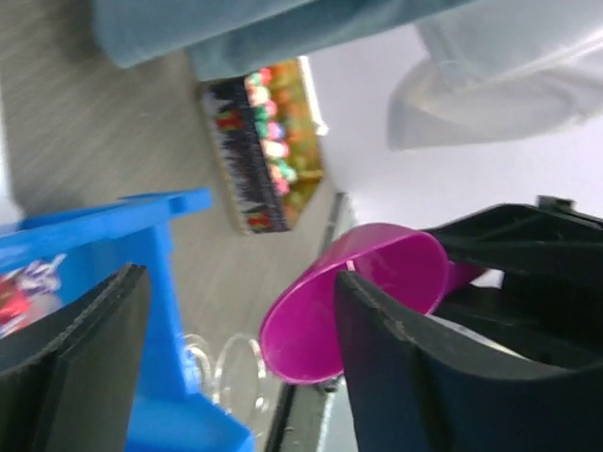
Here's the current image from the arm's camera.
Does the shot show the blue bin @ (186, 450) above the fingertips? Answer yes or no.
No.
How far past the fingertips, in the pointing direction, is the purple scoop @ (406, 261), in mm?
Something like 47 millimeters.
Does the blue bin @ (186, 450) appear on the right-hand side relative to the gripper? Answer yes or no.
no
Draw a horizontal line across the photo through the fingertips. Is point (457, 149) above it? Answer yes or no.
Yes.
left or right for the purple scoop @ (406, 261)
Should be right.
